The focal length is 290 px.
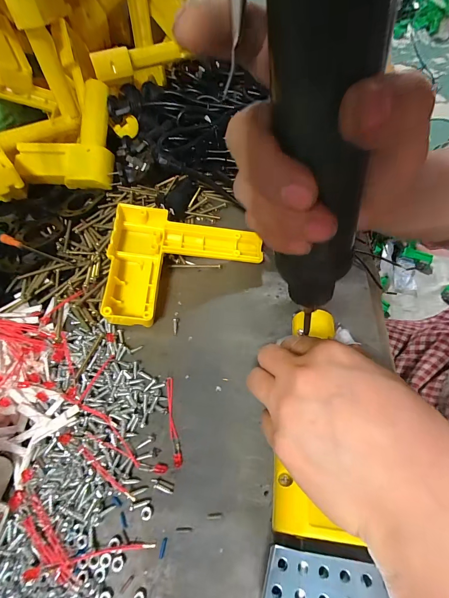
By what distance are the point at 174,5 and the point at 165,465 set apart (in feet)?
2.041

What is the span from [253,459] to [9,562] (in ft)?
0.526

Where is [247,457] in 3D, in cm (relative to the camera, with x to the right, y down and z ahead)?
(1.7, 11.4, 20.6)

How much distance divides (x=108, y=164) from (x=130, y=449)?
331mm

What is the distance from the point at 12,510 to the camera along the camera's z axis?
0.619 feet

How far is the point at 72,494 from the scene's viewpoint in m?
0.190

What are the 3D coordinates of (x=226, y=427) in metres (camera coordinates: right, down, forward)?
(0.001, 0.097, 0.217)

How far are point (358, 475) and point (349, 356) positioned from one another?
0.175 feet

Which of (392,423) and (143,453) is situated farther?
(143,453)

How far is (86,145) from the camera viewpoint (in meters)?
0.354

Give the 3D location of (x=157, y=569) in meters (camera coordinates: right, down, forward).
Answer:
(-0.041, 0.164, 0.174)

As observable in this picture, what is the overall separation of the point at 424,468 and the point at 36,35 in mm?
525

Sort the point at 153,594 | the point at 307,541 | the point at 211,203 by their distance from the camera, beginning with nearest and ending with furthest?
the point at 307,541, the point at 153,594, the point at 211,203

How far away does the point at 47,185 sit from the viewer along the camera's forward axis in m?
0.368

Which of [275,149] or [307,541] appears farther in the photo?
[307,541]

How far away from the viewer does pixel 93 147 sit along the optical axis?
1.168 feet

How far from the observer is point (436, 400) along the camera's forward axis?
0.898 ft

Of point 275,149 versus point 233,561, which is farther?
point 233,561

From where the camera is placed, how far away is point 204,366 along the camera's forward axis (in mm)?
240

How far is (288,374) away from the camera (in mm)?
156

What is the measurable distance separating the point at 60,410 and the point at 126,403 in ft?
0.162

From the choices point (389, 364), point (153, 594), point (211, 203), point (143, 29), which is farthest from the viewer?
point (143, 29)

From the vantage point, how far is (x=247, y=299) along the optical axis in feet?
0.903
